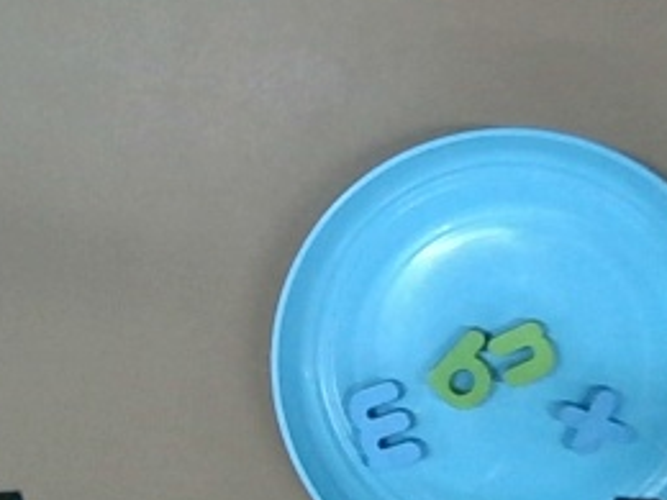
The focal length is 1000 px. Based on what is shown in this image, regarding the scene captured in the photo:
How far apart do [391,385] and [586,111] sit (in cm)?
14.5

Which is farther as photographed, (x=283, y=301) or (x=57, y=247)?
(x=57, y=247)

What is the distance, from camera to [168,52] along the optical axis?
45.3 centimetres

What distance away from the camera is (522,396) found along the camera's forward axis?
1.414 feet

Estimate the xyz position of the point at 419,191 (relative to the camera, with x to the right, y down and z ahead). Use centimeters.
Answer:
(3.7, -2.5, 42.2)

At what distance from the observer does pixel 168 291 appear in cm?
46.4

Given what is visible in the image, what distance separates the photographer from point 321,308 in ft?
1.43

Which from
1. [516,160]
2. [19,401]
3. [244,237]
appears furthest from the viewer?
[19,401]

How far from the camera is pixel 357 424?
441mm

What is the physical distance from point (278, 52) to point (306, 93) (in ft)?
0.07

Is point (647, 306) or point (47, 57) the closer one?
point (647, 306)

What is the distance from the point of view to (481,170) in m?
0.42

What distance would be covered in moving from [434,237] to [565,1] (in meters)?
0.12

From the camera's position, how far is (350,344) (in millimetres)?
441

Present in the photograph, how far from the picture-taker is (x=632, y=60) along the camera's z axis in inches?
16.28

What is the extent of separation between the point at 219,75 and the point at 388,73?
0.254 ft

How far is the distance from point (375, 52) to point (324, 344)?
130 mm

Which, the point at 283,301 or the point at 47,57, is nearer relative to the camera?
the point at 283,301

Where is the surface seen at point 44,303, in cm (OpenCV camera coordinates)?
(-13.5, 2.5, 47.7)

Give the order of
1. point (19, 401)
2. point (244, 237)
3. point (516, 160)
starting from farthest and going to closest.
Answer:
point (19, 401) → point (244, 237) → point (516, 160)

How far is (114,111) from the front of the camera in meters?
0.46

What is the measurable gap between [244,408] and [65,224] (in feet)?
0.39

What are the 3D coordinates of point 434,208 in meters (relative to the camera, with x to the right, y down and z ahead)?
(0.044, -0.018, 0.425)
